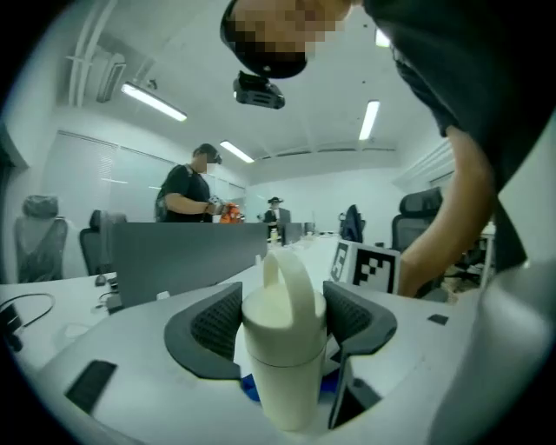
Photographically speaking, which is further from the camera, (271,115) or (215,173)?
(215,173)

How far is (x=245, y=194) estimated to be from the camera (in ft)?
14.249

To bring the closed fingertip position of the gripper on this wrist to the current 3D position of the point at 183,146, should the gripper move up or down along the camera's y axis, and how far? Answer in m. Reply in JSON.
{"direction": "up", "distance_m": 1.597}

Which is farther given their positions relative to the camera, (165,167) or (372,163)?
(372,163)

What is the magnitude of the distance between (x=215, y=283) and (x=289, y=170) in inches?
161.94

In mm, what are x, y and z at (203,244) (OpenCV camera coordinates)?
(-272, 82, 423)

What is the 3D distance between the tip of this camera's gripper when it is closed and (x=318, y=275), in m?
0.495

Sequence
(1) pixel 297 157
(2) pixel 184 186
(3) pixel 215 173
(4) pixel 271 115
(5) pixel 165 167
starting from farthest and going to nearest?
(1) pixel 297 157, (3) pixel 215 173, (4) pixel 271 115, (5) pixel 165 167, (2) pixel 184 186

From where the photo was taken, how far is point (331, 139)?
3202mm

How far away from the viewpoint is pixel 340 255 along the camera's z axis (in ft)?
0.533

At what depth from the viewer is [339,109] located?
2132 mm

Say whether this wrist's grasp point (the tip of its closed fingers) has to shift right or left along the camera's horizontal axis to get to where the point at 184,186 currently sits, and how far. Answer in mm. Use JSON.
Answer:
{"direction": "left", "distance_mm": 661}

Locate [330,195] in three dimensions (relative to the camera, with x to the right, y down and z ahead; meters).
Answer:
(1.444, -0.741, 3.640)

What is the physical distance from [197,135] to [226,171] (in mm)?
1214

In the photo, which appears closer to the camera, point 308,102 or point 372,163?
point 308,102

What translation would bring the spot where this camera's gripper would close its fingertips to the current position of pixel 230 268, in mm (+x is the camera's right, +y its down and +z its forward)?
(-233, 157, 443)

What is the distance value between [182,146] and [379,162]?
5.074m

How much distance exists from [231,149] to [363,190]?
361.0 centimetres

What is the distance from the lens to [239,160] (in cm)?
390.7

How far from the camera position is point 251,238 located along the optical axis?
0.713 m

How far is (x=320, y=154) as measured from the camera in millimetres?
3797

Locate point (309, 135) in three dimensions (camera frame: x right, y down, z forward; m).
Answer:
(0.738, -2.203, 2.960)

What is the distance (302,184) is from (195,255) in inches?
152.07

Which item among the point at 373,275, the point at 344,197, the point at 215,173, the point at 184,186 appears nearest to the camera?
the point at 373,275

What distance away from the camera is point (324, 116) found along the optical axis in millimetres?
2369

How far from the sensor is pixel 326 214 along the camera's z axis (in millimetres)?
3654

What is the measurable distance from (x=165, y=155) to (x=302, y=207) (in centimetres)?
355.2
